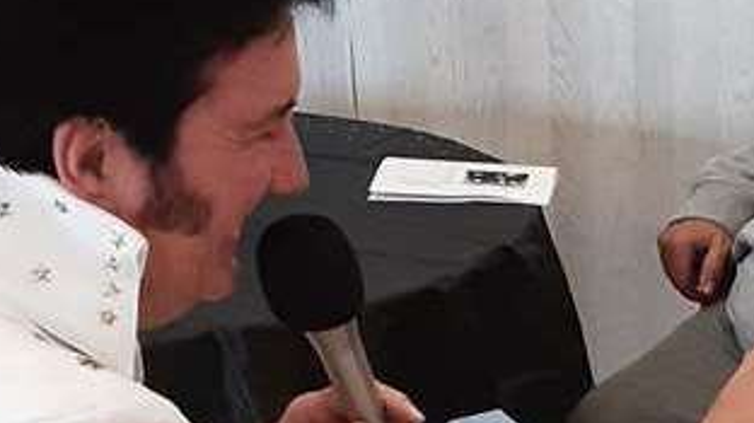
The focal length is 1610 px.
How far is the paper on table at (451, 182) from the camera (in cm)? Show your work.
Endpoints: (371, 178), (556, 186)
Real size ~ 22.7 cm
Size in the image = sqrt((556 - 371)**2 + (186 - 178)**2) = 185 px
Distance = focal length * real size / size in the image = 1610 * 22.7 / 185 = 197.6 cm
